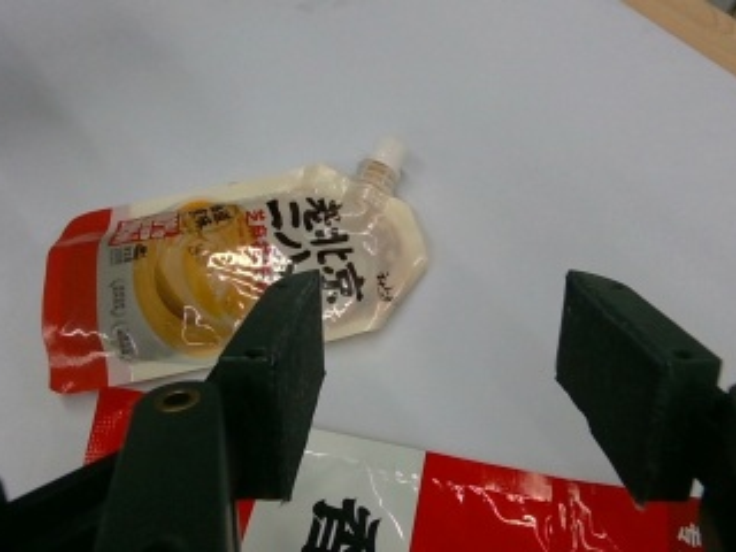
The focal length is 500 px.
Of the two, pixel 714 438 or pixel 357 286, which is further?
pixel 357 286

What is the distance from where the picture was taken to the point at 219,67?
0.305m

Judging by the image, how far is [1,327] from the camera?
22.5cm

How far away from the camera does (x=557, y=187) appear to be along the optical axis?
0.839 ft

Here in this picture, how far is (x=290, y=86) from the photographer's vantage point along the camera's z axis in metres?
0.296

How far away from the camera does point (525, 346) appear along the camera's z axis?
21.4 cm

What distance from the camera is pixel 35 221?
25.2 cm

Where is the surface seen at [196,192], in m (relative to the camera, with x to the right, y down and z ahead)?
(-0.085, -0.042, 0.256)

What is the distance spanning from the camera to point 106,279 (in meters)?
0.214

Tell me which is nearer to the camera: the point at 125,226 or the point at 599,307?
the point at 599,307

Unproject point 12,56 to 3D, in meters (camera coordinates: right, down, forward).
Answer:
(-0.213, -0.132, 0.313)

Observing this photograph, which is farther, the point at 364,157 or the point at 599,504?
the point at 364,157

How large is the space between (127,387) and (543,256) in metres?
0.191

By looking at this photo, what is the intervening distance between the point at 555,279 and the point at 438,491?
109mm

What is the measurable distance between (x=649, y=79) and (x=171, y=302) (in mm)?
297

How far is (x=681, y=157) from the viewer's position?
10.38 inches

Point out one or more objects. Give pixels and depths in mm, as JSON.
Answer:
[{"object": "bag", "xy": [465, 507], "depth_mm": 182}, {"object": "pouch", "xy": [224, 270], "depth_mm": 217}]

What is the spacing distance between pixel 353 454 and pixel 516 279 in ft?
0.352
